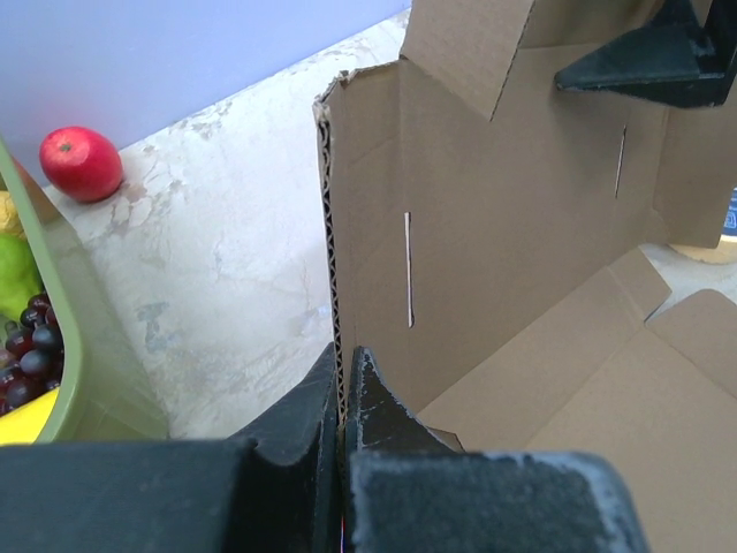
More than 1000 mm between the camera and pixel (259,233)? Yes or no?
No.
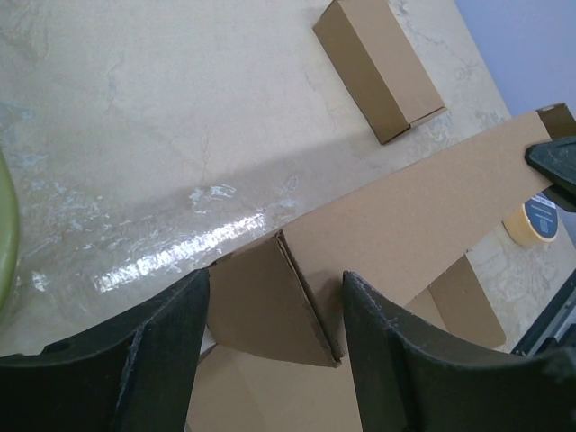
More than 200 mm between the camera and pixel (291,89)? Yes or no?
Yes.
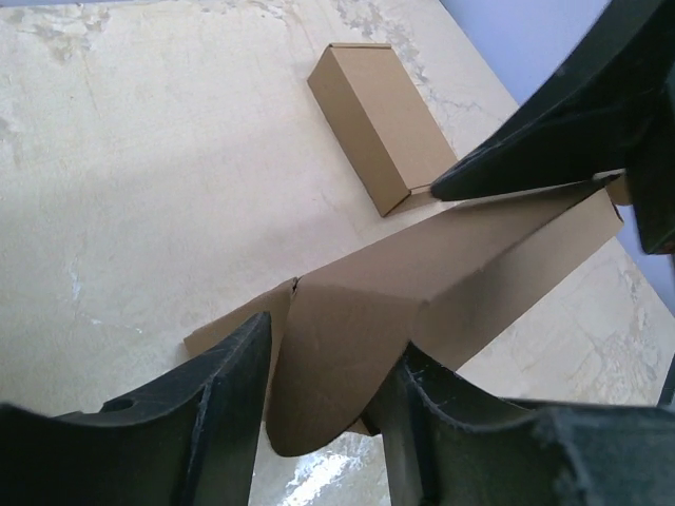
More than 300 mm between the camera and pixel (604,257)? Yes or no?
Yes.
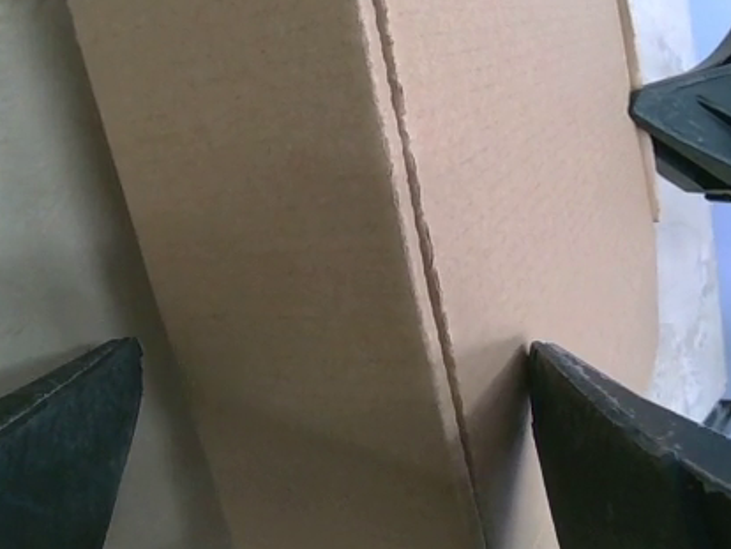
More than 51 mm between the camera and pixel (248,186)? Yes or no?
Yes.
